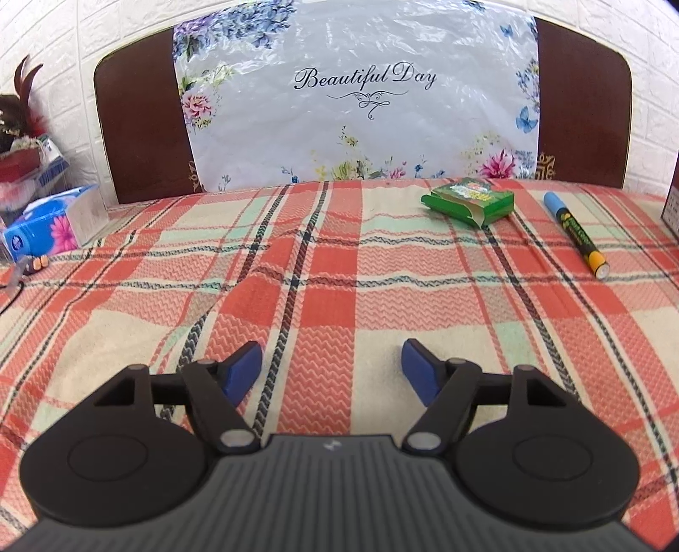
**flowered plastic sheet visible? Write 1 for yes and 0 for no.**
1

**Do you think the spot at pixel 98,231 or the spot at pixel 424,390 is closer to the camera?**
the spot at pixel 424,390

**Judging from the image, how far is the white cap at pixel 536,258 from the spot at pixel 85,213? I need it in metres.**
No white cap in view, so I can't say.

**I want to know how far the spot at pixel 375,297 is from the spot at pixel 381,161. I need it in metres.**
0.245 m

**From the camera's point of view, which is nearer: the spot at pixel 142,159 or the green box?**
the green box

